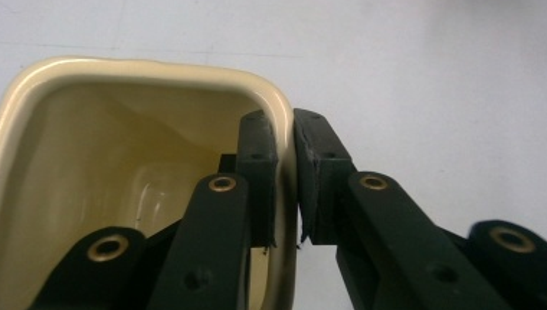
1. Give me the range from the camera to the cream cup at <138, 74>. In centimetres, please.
9.4 centimetres
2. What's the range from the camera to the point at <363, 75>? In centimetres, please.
21.4 centimetres
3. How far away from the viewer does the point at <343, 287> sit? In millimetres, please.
175 millimetres
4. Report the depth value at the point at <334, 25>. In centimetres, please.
22.6 centimetres
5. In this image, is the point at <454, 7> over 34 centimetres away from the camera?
no
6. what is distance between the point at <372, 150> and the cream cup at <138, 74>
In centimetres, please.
14.8 centimetres
